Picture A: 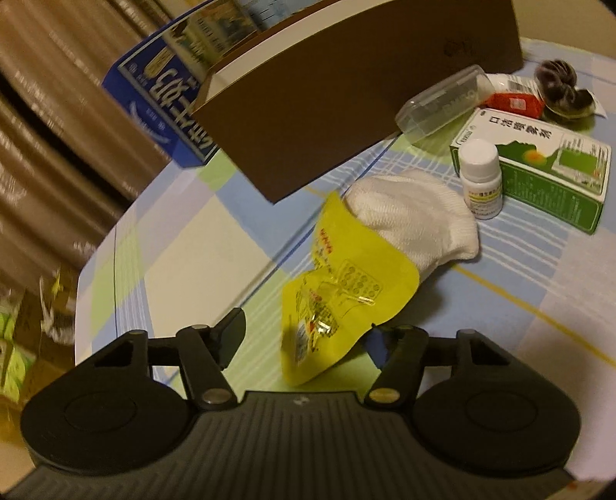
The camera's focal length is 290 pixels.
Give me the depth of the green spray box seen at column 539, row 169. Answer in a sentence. Its depth is about 119 millimetres.
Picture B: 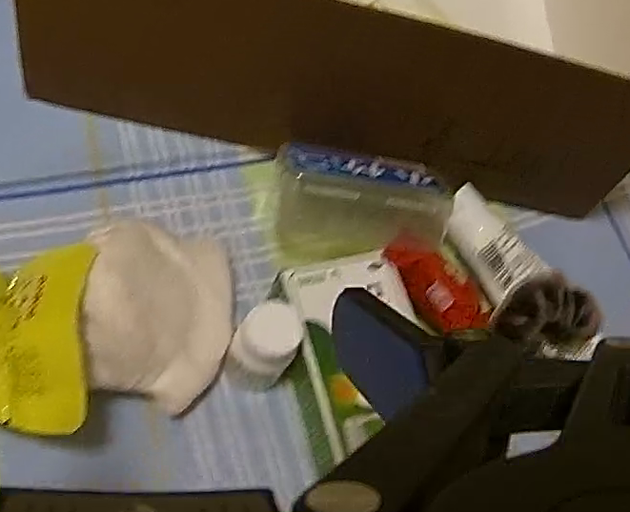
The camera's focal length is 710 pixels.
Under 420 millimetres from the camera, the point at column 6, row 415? Yep
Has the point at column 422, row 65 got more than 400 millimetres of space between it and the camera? Nope
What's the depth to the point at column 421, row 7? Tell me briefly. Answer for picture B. About 466 millimetres from the camera.
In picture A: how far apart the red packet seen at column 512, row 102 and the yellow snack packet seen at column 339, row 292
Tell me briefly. Looks like 197 millimetres.
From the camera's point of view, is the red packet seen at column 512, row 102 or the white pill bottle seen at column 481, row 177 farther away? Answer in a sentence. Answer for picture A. The red packet is farther.
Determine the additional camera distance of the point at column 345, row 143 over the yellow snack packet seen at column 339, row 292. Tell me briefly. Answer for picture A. 108 millimetres farther.
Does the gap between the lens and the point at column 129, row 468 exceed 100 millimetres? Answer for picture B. Yep
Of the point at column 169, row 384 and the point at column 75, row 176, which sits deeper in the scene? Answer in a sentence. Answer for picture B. That's the point at column 75, row 176.
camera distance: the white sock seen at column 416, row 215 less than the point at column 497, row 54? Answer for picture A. Yep
